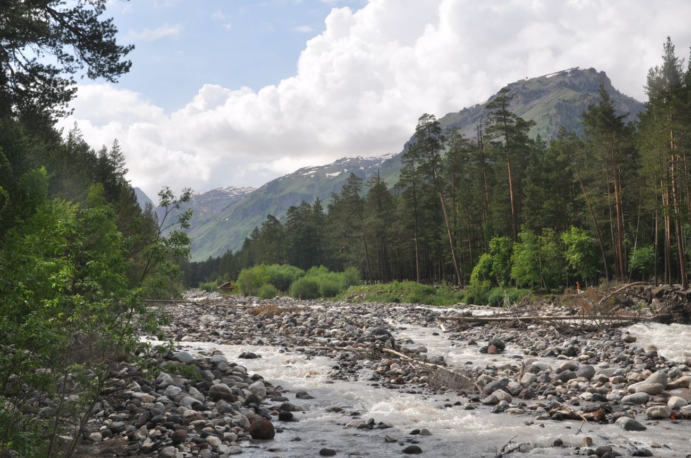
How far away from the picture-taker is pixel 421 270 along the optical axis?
235ft

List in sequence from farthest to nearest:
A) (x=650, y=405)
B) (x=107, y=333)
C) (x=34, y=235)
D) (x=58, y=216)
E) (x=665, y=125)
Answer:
(x=665, y=125) → (x=58, y=216) → (x=650, y=405) → (x=34, y=235) → (x=107, y=333)

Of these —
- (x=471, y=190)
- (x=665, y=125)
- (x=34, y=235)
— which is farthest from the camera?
(x=471, y=190)

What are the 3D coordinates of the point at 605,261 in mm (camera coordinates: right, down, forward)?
(19611, 2444, 36500)

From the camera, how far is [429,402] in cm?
1000

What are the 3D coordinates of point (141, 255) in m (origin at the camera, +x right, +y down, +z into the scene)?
(-2.35, 0.31, 5.58)

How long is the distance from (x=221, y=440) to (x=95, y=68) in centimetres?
1202

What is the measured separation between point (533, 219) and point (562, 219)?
15.9 feet

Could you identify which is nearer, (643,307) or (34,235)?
(34,235)

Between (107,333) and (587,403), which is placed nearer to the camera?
(107,333)

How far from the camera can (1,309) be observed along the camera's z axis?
4578 millimetres

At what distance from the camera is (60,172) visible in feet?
104

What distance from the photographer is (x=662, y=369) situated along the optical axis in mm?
11500

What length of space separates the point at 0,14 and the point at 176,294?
409 inches

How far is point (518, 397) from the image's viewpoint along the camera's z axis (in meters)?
10.2

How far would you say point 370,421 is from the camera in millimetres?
8609

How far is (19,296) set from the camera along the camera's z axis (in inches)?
185

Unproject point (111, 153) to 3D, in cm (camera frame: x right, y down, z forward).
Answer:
(-2924, -943, 6047)

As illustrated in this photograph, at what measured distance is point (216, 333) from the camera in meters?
20.6

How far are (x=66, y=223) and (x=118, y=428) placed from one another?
4045mm

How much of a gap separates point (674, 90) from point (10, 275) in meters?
35.3

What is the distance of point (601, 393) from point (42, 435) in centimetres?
999

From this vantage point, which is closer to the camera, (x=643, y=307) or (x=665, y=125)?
(x=643, y=307)
